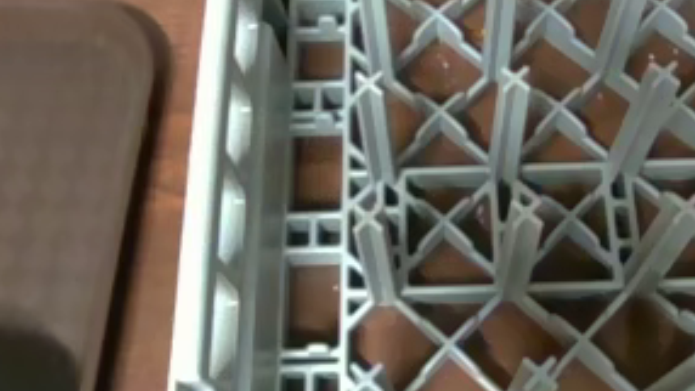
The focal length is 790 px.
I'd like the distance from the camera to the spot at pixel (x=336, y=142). 37.5 centimeters
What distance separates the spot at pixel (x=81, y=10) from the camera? 41.8 centimeters
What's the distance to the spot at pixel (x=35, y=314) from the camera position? 35.8 centimeters
